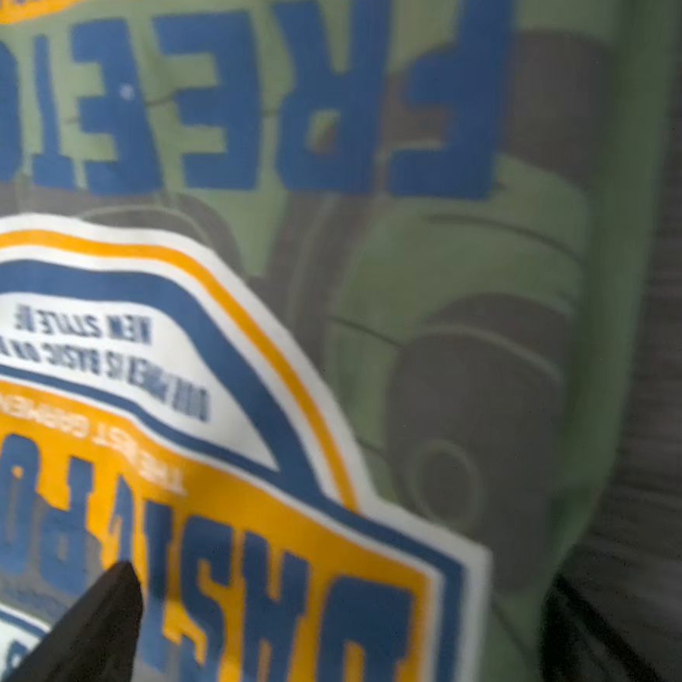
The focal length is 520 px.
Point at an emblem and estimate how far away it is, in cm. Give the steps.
Pixel: (146, 463)
Opposite edges: (155, 673), (207, 248)
Apparent size = sqrt((207 - 155)^2 + (673 - 248)^2) = 428 px
True size: about 7.8 cm
Distance = focal length * true size / apparent size = 520 * 7.8 / 428 = 9.5 cm
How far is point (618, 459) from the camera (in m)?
0.09
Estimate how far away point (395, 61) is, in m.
0.07
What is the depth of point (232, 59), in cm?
7.9
